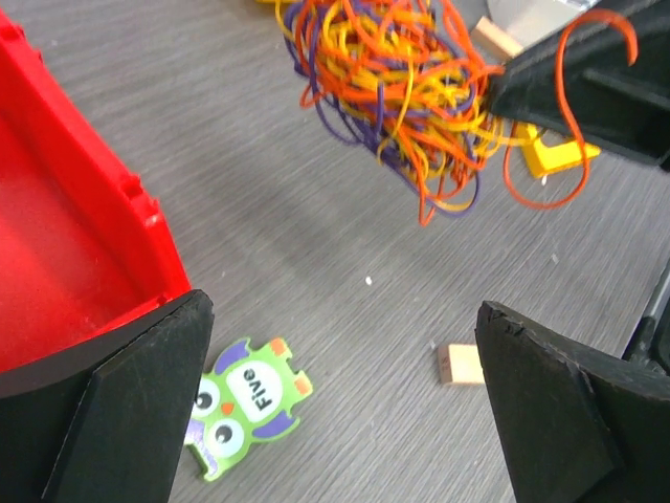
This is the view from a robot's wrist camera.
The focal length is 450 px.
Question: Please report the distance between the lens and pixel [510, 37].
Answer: About 48.0 cm

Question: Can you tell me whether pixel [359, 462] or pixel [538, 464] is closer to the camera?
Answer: Pixel [538, 464]

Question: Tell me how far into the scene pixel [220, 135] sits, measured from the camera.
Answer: About 31.1 cm

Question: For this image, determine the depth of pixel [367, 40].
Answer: About 14.8 cm

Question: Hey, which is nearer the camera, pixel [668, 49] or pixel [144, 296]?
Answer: Pixel [668, 49]

